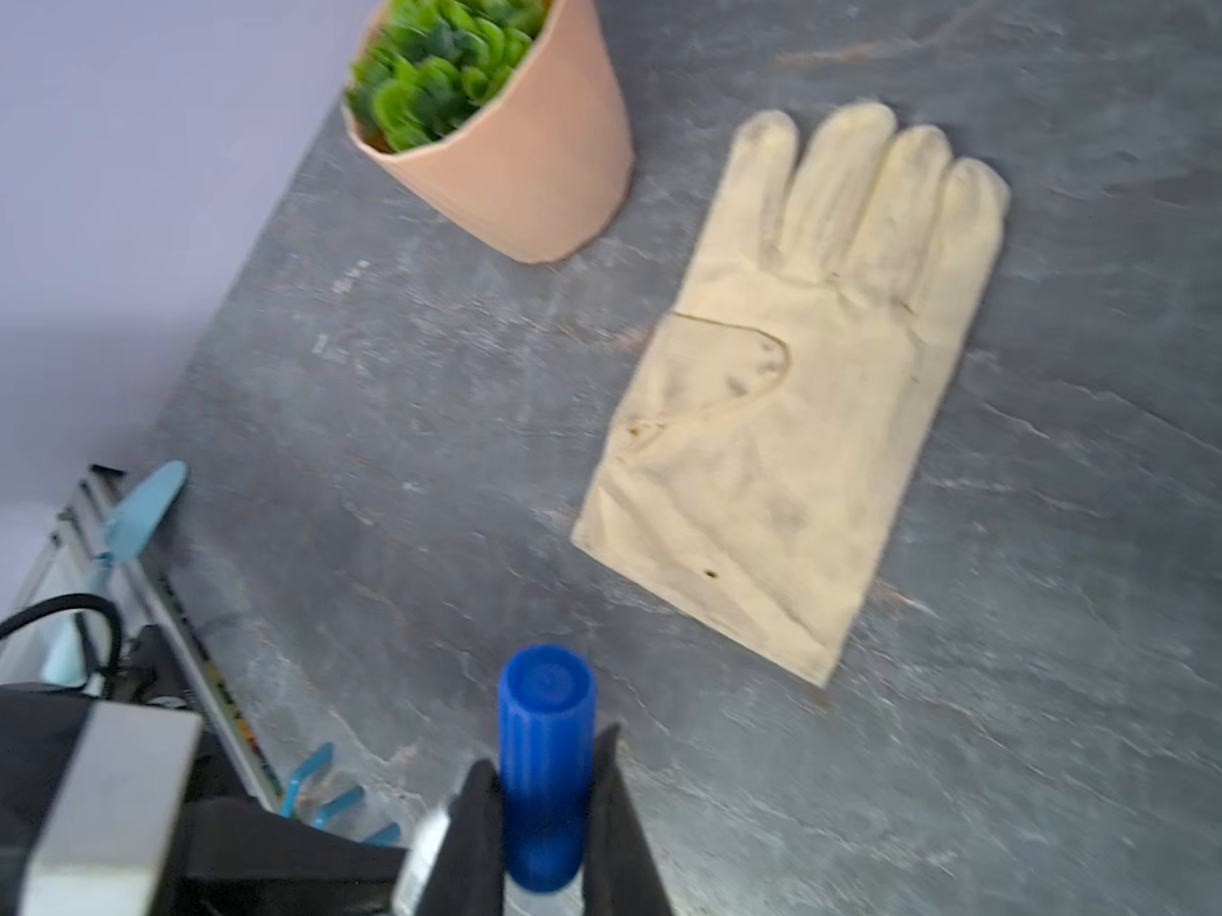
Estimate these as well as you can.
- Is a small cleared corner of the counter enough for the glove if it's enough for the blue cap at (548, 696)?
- No.
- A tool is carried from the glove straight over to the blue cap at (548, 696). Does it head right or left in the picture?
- Left.
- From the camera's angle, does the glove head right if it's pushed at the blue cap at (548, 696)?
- No.
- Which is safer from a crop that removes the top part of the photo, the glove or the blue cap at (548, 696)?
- The blue cap.
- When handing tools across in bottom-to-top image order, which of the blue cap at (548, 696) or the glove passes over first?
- The blue cap.
